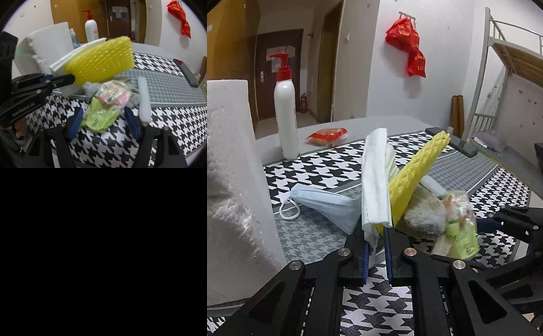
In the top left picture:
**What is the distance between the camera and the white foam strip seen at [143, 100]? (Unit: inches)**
approximately 5.0in

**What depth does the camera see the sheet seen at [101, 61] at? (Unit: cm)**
approximately 11.7cm

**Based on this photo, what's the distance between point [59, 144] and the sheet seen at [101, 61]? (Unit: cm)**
approximately 11.8cm

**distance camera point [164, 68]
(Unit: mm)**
approximately 206mm

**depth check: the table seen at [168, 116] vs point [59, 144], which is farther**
the table seen at [168, 116]

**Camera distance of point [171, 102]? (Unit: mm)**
approximately 126mm

